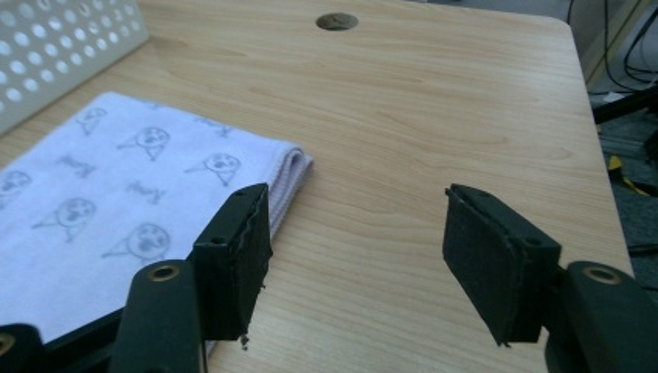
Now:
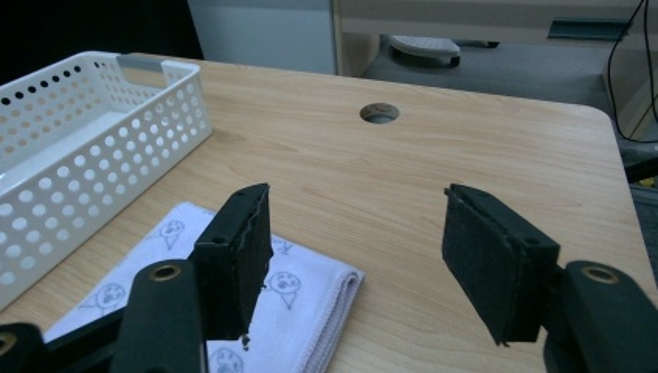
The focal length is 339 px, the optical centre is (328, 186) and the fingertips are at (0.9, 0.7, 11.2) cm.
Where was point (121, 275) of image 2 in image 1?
[28, 163]
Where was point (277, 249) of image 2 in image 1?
[214, 133]
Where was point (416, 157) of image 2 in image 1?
[374, 60]
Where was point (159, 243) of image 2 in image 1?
[75, 130]
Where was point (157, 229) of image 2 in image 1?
[75, 117]
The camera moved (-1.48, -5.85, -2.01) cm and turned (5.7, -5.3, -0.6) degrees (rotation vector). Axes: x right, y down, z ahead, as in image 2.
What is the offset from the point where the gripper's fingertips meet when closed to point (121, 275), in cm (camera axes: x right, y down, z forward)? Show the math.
Same point in image 1: (28, 163)
Lens distortion: small
With the camera's turn undone = (28, 163) rotated by (-5.7, 5.3, 0.6) degrees = (80, 194)
Parallax in y = 194 - 275 = -81 px
Pixels from centre = 194 - 186 = 8 px
Depth = (focal length · move down - pixels from centre · move ahead) / parallax = (339 · (-5.85) - 8 · (-2.01)) / (-81) = (-1983.15 - (-16.08)) / (-81) = -1967.07 / (-81) = 24.3 cm
Right of the camera ≈ -15.0 cm
Down from the camera ≈ 6.5 cm
Offset = (right, down, depth) - fingertips = (-15.0, 6.5, 24.3) - (0.9, 0.7, 11.2) = (-15.9, 5.8, 13.1) cm
Between the fingers? no
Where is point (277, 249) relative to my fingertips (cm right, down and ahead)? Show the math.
Same point in image 1: (214, 133)
Lens distortion: small
With the camera's turn undone = (214, 133) rotated by (-5.7, 5.3, 0.6) degrees = (249, 167)
Parallax in y = 167 - 249 = -82 px
Pixels from centre = 167 - 186 = -19 px
Depth = (focal length · move down - pixels from centre · move ahead) / parallax = (339 · (-5.85) - (-19) · (-2.01)) / (-82) = (-1983.15 - 38.19) / (-82) = -2021.34 / (-82) = 24.7 cm
Right of the camera = (x - centre x) · depth / focal length = (277 - 328) · 24.7 / 339 = -3.7 cm
Down from the camera = (y - centre y) · depth / focal length = (249 - 186) · 24.7 / 339 = 4.6 cm
Offset = (right, down, depth) - fingertips = (-3.7, 4.6, 24.7) - (0.9, 0.7, 11.2) = (-4.6, 3.9, 13.5) cm
Between the fingers? no
